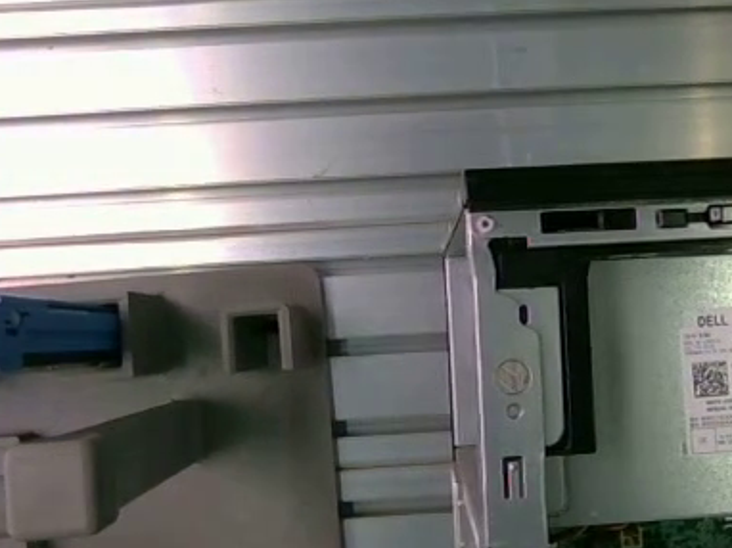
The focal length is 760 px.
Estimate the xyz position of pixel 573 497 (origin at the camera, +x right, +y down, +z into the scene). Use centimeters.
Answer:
(5.9, 6.4, 20.9)

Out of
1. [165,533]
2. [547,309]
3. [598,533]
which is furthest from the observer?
[165,533]

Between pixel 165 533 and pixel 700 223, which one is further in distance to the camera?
pixel 165 533

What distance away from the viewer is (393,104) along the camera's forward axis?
0.382m

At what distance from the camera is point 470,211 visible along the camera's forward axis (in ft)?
0.682

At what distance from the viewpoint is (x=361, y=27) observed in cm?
38.6

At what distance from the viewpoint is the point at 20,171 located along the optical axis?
39.3 cm

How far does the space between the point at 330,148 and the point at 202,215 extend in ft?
0.235

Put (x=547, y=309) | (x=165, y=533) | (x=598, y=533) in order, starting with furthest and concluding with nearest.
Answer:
(x=165, y=533)
(x=598, y=533)
(x=547, y=309)

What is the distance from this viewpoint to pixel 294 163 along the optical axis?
384 mm

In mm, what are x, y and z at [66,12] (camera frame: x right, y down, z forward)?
(-149, -131, 397)

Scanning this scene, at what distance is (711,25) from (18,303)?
341 mm

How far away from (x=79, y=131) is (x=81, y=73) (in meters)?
0.029

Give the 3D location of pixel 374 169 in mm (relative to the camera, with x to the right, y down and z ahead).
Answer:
(5, -52, 381)

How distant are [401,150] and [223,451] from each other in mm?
171

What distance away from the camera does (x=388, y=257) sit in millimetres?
377

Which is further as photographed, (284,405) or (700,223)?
(284,405)

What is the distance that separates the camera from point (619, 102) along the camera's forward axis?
37.5cm

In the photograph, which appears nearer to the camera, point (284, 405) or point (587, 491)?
point (587, 491)

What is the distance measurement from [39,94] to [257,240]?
0.132 m

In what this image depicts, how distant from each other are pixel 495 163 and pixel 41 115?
0.228 metres

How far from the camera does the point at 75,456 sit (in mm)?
234

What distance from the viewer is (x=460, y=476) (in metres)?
0.318
